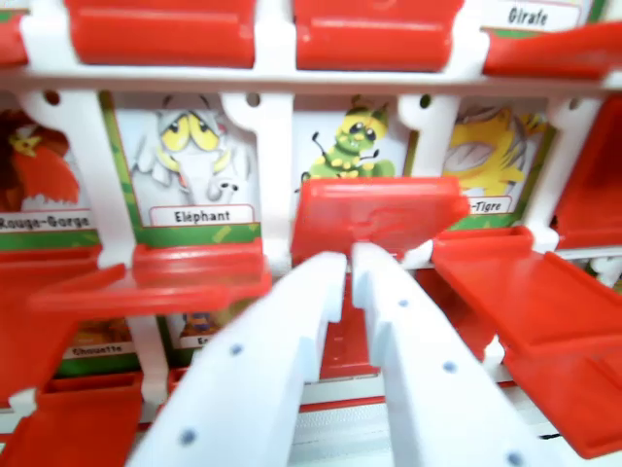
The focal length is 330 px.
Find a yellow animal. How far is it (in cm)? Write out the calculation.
Position in the image: (489, 138)
Edge pixels: (483, 190), (505, 107)
Apparent span = √((505 - 483)² + (190 - 107)²) = 86 px
Actual span ≈ 1.9 cm
Distance = focal length · actual span / apparent span = 330 · 1.9 / 86 = 7.3 cm
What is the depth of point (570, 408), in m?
0.09
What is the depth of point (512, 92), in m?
0.06
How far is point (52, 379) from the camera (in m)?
0.09
